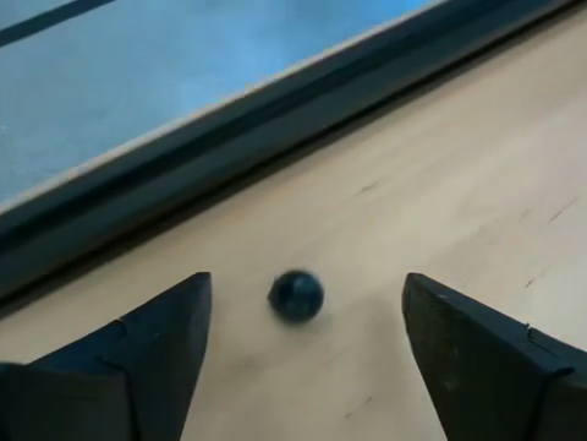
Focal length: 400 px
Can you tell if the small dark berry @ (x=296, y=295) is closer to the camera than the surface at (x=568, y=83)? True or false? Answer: True.
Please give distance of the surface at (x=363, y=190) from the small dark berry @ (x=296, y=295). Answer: About 4.4 cm.
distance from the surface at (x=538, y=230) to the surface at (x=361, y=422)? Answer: About 8.3 cm.
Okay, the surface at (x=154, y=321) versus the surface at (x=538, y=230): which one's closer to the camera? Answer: The surface at (x=154, y=321).
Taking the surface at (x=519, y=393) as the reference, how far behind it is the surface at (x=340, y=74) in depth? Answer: About 6.5 cm.
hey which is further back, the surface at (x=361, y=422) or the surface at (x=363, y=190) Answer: The surface at (x=363, y=190).
